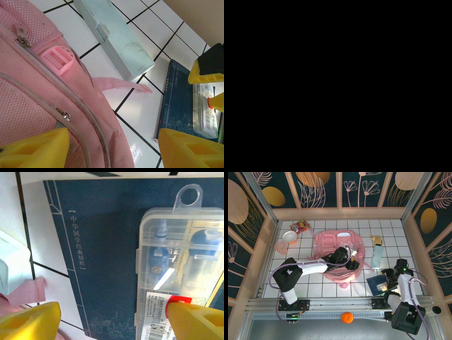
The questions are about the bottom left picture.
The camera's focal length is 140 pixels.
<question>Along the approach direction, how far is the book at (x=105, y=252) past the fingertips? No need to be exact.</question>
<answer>0.02 m</answer>
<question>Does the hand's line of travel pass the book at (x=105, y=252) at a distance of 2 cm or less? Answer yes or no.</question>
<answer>no</answer>
